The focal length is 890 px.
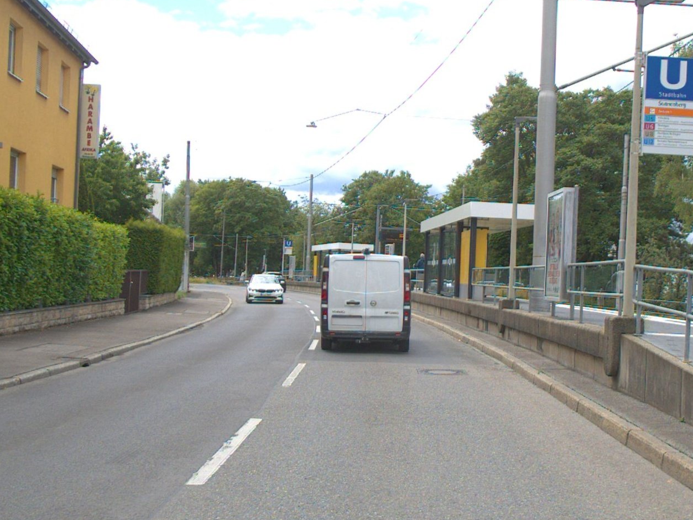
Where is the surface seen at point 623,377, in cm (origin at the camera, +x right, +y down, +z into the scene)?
(346, 140, 1104)

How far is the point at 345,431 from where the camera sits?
28.8ft

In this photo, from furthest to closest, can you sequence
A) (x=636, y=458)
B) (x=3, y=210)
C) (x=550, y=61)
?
(x=550, y=61) > (x=3, y=210) > (x=636, y=458)

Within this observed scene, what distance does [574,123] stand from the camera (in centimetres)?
5926

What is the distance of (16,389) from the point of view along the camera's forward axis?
11.8 metres

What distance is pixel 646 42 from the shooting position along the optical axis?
1129cm

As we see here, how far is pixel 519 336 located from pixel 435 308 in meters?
14.0

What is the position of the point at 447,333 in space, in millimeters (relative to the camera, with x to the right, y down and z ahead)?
(2798, 1937, 24547)

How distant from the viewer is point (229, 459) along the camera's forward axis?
737cm

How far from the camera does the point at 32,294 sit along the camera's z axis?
1928 cm

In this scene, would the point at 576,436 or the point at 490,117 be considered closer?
the point at 576,436

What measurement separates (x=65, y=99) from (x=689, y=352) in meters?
25.7

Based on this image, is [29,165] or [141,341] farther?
[29,165]

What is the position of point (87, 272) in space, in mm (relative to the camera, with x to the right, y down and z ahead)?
(-6534, 299, 22849)

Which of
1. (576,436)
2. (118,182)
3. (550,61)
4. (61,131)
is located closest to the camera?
(576,436)

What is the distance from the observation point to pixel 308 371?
14.2m

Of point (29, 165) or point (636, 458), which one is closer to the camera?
point (636, 458)

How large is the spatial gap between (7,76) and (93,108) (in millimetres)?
7500

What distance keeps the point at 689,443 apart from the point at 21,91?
2244 cm

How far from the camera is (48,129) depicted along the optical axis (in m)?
28.1

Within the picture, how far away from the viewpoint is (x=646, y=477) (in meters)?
6.89

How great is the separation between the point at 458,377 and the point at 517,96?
158 ft

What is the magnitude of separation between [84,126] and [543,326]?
69.7 feet
